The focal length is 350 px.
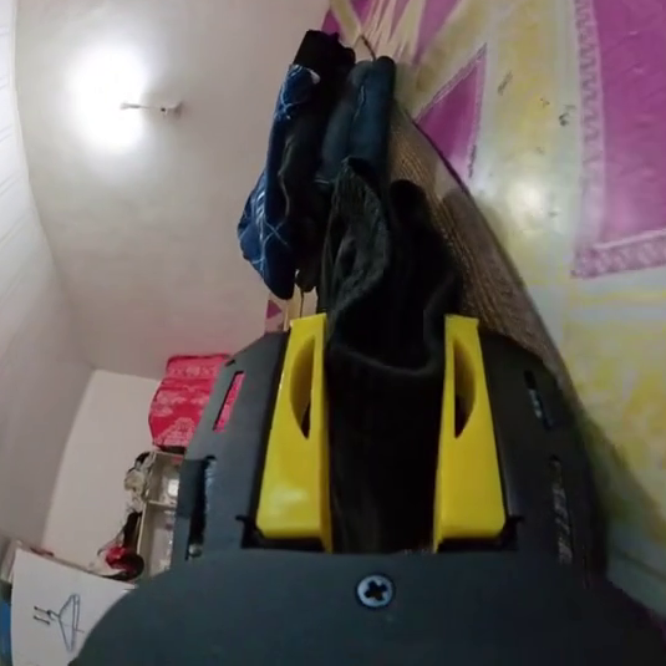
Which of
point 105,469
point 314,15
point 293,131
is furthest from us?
point 105,469

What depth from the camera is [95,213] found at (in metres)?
2.28

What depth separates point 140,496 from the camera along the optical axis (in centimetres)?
290.8

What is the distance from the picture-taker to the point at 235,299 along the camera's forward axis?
3.04 m

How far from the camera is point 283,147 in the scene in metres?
0.41

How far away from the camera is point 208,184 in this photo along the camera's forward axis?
2187 mm

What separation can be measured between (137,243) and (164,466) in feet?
7.25

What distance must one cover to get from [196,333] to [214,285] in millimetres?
704

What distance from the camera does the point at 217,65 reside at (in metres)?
1.58

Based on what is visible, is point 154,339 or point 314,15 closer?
point 314,15

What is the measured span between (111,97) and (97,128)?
243 millimetres

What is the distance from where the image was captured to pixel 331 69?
1.286 ft

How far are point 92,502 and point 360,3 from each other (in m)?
4.36

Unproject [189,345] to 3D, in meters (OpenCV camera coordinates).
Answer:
(-1.482, 0.133, 3.512)

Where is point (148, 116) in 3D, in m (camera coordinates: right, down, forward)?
(-1.186, -1.297, 1.790)

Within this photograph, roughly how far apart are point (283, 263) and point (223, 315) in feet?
9.33

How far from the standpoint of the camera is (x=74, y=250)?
2.49m

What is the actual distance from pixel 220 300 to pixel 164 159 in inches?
51.94

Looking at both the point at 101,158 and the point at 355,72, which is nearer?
the point at 355,72

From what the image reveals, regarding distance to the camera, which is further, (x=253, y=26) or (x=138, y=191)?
(x=138, y=191)

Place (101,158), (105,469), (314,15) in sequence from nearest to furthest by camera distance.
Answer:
(314,15), (101,158), (105,469)

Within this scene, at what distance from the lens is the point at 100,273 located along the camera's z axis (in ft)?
8.88

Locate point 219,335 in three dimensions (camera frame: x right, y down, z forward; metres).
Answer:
(-1.124, 0.028, 3.418)
